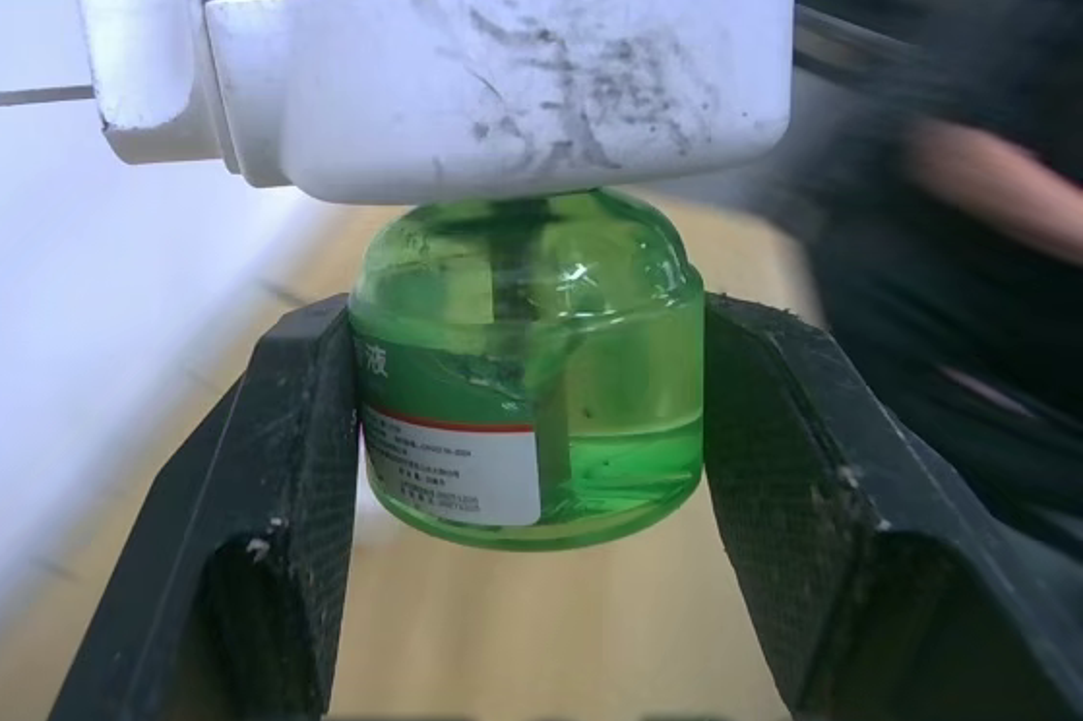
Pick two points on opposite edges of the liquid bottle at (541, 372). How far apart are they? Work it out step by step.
Physical size ≈ 3.8 cm
Endpoints: (356, 388), (704, 359)
Apparent size = √((704 − 356)² + (388 − 359)²) = 349 px
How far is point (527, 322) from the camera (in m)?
0.074
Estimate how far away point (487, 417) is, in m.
0.075
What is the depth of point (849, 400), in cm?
6.7
